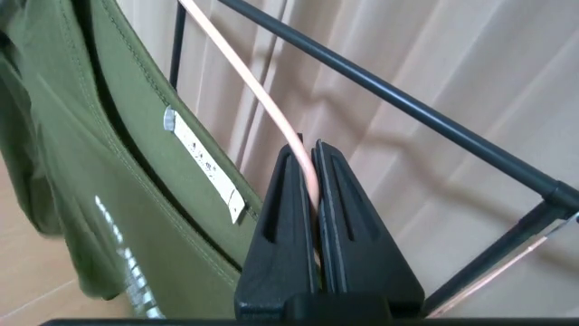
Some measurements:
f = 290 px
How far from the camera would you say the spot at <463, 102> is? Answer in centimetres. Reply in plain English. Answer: Seen from the camera, the spot at <463, 102> lies at a depth of 50.2 centimetres.
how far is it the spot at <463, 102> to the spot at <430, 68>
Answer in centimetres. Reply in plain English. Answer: The 3D distance between the spot at <463, 102> and the spot at <430, 68> comes to 8.2 centimetres.
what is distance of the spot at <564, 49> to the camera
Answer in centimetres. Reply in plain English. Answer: From the lens, the spot at <564, 49> is about 40.2 centimetres away.
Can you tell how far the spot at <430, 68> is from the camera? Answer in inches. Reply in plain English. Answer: From the lens, the spot at <430, 68> is about 20.0 inches away.
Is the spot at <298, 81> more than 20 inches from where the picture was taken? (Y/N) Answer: Y
